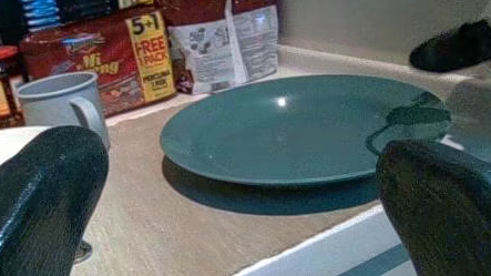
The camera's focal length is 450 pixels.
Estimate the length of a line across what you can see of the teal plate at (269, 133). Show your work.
Actual size ~ 23.1 cm
Opposite edges: (161, 143), (449, 117)
Apparent size = sqrt((449 - 161)**2 + (143 - 117)**2) = 289 px
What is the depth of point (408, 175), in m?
0.092
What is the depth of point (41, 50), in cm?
53.2
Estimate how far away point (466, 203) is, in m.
0.074
